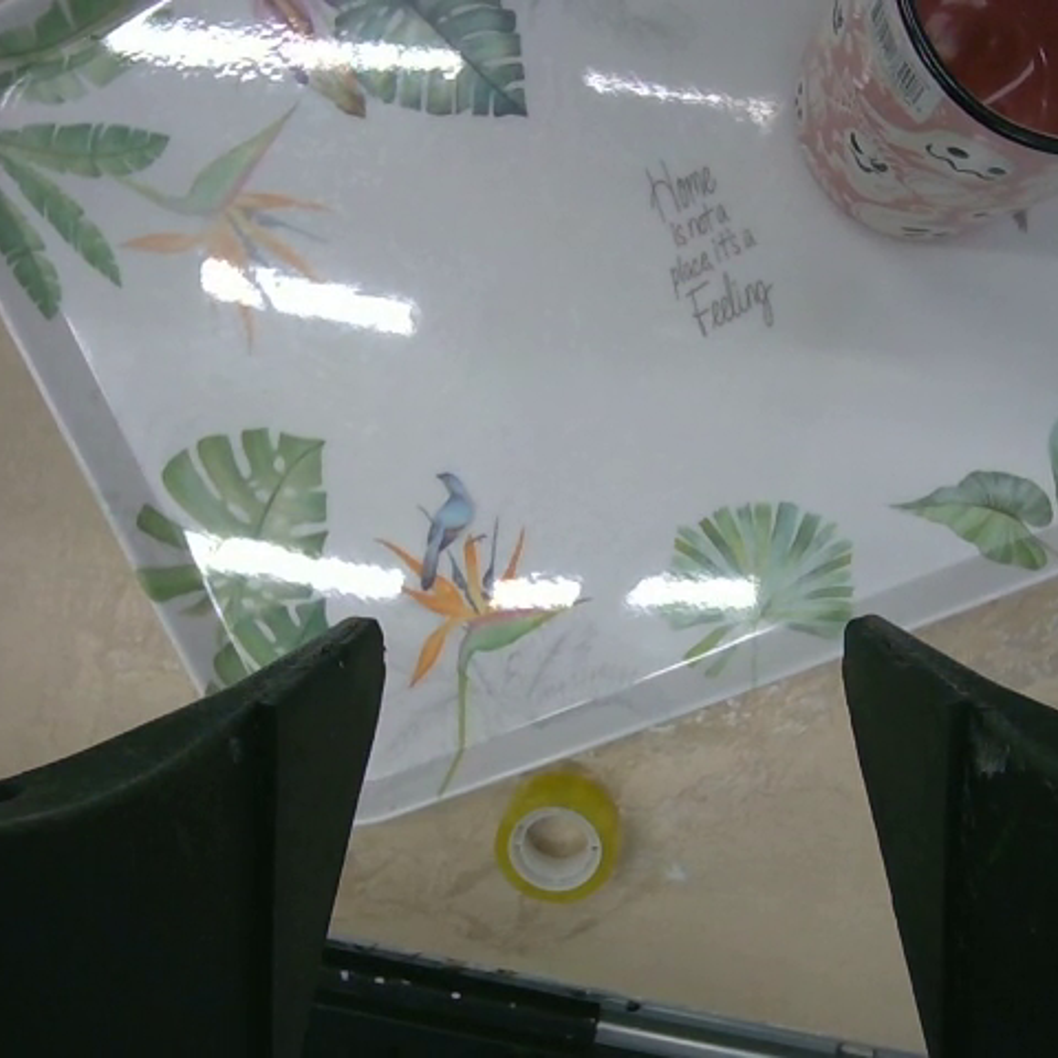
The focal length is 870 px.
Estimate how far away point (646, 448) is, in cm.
30.8
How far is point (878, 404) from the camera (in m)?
0.30
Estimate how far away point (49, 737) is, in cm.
35.1
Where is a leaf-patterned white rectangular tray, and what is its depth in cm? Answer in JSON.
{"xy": [459, 320], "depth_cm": 30.2}
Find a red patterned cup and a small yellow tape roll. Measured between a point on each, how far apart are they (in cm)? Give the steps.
Red patterned cup: at (948, 111), depth ≈ 17.6 cm
Small yellow tape roll: at (556, 794), depth ≈ 33.0 cm
Difference in the image plane ≈ 20.7 cm
Depth difference = 33.0 - 17.6 = 15.4 cm
Distance = √(difference in the image plane² + depth difference²) = √(20.7² + 15.4²) = 25.8 cm
